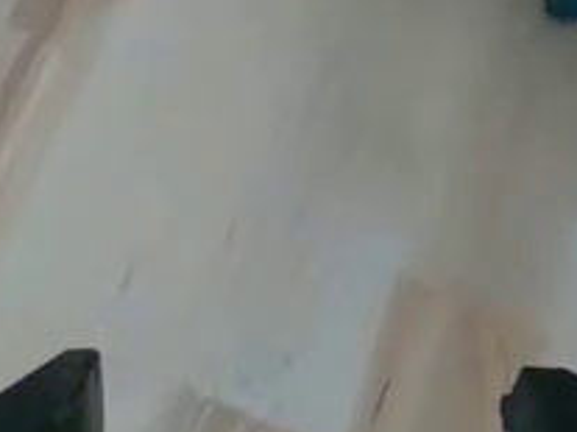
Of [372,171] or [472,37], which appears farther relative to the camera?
[472,37]

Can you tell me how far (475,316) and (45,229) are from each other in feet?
0.345

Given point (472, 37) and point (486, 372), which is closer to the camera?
point (486, 372)

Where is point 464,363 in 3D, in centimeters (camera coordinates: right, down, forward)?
(4.2, 3.6, 21.9)

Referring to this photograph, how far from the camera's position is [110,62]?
21.7 cm

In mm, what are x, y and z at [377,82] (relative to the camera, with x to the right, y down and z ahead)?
(23, -35, 241)

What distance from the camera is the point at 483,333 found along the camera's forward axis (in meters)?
0.223

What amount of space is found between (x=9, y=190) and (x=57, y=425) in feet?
0.411

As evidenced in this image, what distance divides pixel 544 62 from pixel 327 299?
4.04 inches

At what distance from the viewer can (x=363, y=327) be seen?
0.213 meters

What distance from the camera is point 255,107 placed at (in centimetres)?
22.6

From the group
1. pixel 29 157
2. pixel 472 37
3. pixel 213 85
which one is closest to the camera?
pixel 29 157

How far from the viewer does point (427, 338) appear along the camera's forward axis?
0.714 ft

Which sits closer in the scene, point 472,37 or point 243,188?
point 243,188

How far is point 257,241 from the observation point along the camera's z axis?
0.213 m

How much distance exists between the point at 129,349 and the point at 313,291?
46 millimetres

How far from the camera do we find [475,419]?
8.42 inches

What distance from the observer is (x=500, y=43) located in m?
0.260

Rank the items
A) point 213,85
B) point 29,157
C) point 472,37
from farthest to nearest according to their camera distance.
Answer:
1. point 472,37
2. point 213,85
3. point 29,157

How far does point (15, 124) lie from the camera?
0.668 feet

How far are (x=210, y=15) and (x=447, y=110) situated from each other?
0.222ft

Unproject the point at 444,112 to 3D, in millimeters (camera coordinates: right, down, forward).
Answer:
(41, -27, 244)

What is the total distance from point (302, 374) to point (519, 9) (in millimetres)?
131
